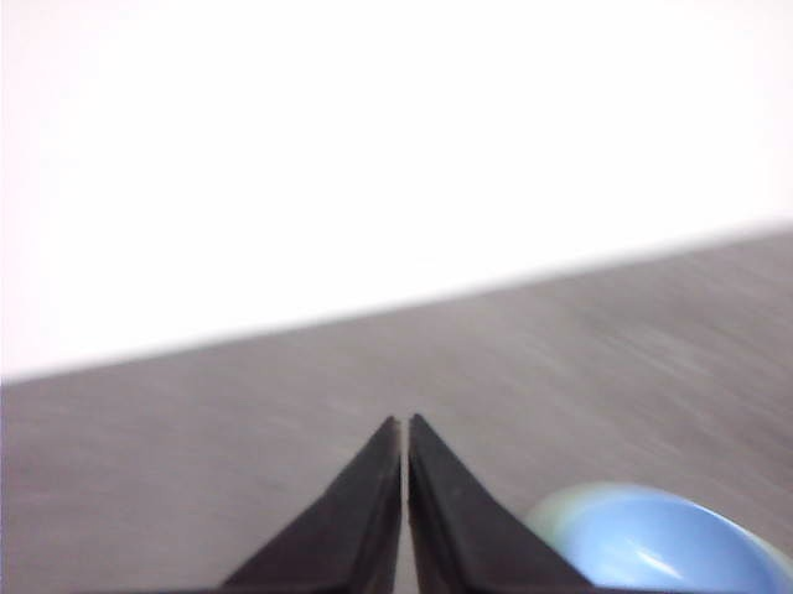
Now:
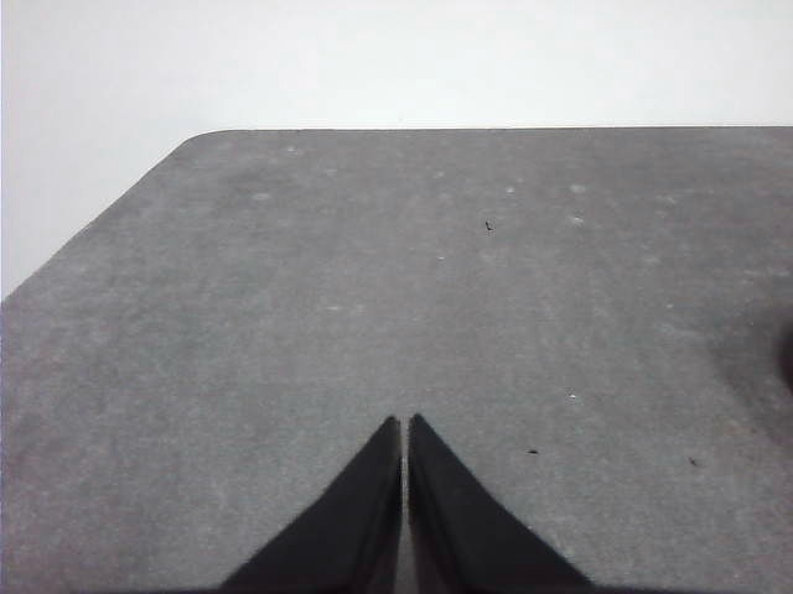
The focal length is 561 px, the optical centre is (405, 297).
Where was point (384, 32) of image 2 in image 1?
[121, 273]
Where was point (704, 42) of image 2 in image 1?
[409, 239]
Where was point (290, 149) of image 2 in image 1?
[34, 405]
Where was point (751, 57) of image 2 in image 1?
[447, 244]
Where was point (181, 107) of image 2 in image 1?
out of view
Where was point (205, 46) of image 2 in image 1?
out of view
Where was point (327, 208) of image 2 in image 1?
[85, 497]
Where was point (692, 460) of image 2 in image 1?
out of view
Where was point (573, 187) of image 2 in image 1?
[325, 405]
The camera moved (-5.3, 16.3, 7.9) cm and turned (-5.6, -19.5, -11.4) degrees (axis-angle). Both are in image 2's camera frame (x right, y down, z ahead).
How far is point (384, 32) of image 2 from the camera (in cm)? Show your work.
Same point in image 1: (121, 273)
Lens distortion: small
Without the rotation = (121, 273) rotated by (5.6, 19.5, 11.4) degrees = (344, 190)
Parallax in y = 190 - 32 = 158 px
Pixels from centre = 190 - 297 = -107 px
Depth = (focal length · move down - pixels from centre · move ahead) / parallax = (561 · 16.3 - (-107) · 7.9) / 158 = (9144.3 - (-845.3)) / 158 = 9989.6 / 158 = 63.2 cm
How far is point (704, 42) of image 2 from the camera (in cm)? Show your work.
Same point in image 1: (409, 239)
Lens distortion: small
Without the rotation = (409, 239) rotated by (5.6, 19.5, 11.4) degrees = (627, 199)
Parallax in y = 199 - 42 = 157 px
Pixels from centre = 199 - 297 = -98 px
Depth = (focal length · move down - pixels from centre · move ahead) / parallax = (561 · 16.3 - (-98) · 7.9) / 157 = (9144.3 - (-774.2)) / 157 = 9918.5 / 157 = 63.2 cm
